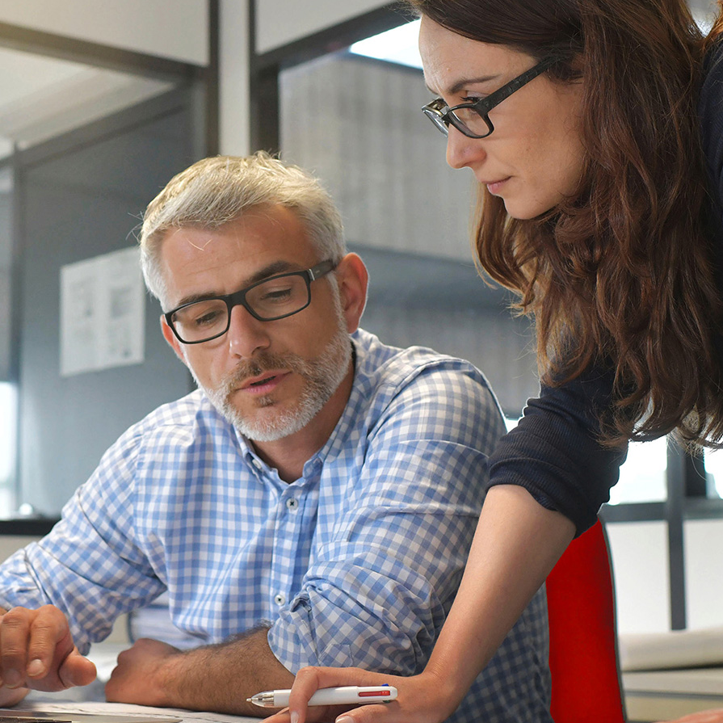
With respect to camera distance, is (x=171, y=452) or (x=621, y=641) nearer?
(x=171, y=452)

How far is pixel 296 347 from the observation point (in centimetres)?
165

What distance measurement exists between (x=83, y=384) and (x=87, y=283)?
0.33m

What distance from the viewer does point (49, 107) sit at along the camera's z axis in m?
3.82

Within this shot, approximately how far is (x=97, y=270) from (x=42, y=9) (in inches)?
33.2

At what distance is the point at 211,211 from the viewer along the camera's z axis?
1.66 metres

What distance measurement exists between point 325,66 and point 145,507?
2.57m

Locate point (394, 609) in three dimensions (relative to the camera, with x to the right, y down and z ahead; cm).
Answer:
(4, 27, 130)

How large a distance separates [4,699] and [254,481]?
43cm

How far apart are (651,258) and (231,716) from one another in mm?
661

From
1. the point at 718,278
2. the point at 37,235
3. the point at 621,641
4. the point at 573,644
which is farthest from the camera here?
the point at 37,235

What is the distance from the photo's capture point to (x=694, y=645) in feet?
8.77

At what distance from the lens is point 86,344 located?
386 cm

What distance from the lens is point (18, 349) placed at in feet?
12.1

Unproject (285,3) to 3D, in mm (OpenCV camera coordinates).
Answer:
(-253, -1195, 3941)

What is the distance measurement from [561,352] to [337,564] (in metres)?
0.35

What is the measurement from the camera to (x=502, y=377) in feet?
11.2

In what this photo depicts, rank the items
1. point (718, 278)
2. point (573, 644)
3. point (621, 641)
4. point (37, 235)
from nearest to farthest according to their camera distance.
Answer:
point (718, 278), point (573, 644), point (621, 641), point (37, 235)

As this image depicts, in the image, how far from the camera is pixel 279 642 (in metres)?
1.33

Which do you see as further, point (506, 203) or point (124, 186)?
point (124, 186)

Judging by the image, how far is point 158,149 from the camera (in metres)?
4.07

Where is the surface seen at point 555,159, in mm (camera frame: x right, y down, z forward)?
(197, -205, 1205)

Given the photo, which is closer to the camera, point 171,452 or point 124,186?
point 171,452
